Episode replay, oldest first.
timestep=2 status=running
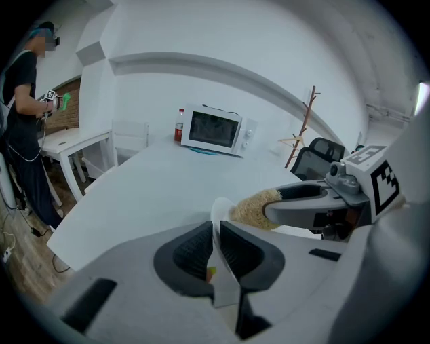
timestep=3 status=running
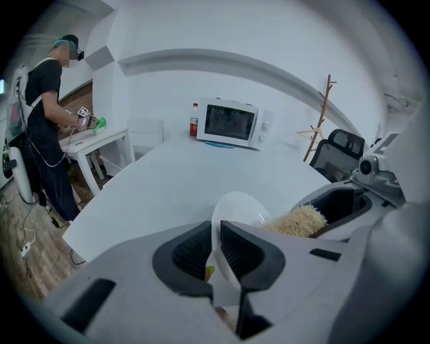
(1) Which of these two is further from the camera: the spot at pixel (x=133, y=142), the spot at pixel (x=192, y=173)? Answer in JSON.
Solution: {"answer": "spot at pixel (x=133, y=142)"}
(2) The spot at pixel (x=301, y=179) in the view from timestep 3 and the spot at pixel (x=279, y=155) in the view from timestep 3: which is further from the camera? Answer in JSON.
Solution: {"answer": "spot at pixel (x=279, y=155) in the view from timestep 3"}
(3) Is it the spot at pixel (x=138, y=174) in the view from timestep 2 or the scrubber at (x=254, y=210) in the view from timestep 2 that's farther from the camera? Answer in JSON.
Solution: {"answer": "spot at pixel (x=138, y=174) in the view from timestep 2"}
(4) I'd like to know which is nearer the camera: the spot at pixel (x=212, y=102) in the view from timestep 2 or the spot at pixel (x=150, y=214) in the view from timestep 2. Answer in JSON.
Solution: {"answer": "spot at pixel (x=150, y=214) in the view from timestep 2"}
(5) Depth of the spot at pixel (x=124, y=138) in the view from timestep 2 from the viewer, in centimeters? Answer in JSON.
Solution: {"answer_cm": 65.1}
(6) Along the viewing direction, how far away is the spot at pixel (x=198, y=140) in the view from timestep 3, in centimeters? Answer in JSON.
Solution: {"answer_cm": 62.5}
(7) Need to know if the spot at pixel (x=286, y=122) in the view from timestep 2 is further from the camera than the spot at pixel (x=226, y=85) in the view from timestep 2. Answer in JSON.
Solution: {"answer": true}
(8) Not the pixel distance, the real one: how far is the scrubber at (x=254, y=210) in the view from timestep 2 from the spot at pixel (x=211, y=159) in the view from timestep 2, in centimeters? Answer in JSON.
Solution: {"answer_cm": 41.2}
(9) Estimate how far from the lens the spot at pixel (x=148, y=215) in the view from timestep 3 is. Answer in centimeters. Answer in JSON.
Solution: {"answer_cm": 15.9}
